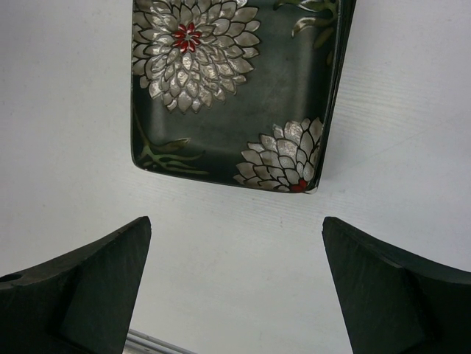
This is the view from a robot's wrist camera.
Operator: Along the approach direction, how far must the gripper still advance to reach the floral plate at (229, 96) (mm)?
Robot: 162 mm
